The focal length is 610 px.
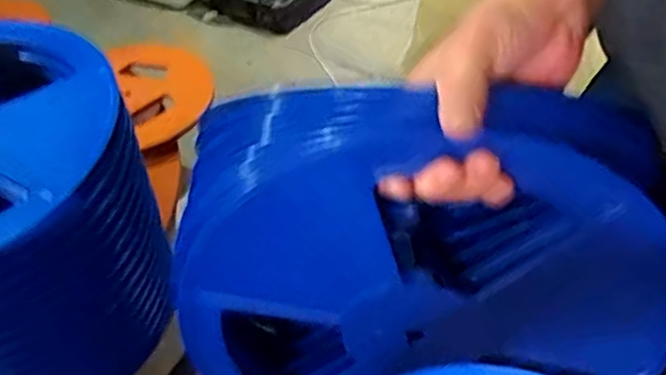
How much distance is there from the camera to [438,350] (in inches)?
17.05

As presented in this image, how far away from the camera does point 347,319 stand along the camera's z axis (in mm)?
427

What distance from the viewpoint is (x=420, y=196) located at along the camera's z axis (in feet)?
1.157

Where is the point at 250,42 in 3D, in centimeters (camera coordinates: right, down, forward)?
(-25.5, -43.7, 184.1)

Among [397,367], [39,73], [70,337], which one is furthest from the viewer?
[39,73]

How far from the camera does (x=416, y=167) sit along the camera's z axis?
1.150 feet

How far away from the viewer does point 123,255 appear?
53.8 cm

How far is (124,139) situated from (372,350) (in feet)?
0.881

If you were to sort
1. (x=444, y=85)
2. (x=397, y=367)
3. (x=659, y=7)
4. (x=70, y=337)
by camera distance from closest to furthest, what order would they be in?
(x=659, y=7) < (x=444, y=85) < (x=397, y=367) < (x=70, y=337)

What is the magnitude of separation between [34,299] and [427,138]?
1.123 ft

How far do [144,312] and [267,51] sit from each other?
4.537 ft

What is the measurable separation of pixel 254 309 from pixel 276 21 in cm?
155.7

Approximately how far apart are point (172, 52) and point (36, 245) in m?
0.640

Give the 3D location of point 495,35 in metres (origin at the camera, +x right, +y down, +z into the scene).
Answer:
(0.082, -0.078, 0.330)

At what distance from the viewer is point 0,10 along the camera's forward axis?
1.166 metres

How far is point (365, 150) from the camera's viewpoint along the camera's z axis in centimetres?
35.0

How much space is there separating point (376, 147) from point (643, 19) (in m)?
0.136

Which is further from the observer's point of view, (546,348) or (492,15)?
(546,348)

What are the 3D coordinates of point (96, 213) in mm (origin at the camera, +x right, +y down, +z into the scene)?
(-196, 22, 484)

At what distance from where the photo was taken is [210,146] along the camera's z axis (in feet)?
1.376

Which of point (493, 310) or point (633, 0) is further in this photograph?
point (493, 310)

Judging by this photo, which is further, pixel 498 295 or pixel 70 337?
pixel 70 337

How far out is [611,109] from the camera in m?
0.361
